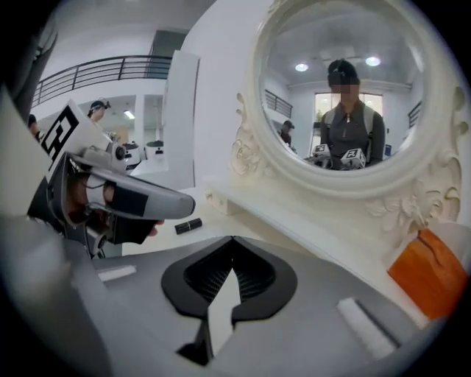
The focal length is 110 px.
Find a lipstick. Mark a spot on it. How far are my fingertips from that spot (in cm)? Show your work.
Where the fingertips would meet: at (227, 237), depth ≈ 10.7 cm
Lipstick: at (189, 227), depth ≈ 27.5 cm
Ahead = object depth - fingertip depth = 27.5 - 10.7 = 16.8 cm
Right of the fingertips ≈ -11.4 cm
Down from the fingertips ≈ 5.9 cm
Total distance = √(ahead² + right² + down²) = √(16.8² + (-11.4)² + 5.9²) = 21.1 cm
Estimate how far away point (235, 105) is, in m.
0.430
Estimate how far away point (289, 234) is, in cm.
16.9
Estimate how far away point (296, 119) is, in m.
0.265
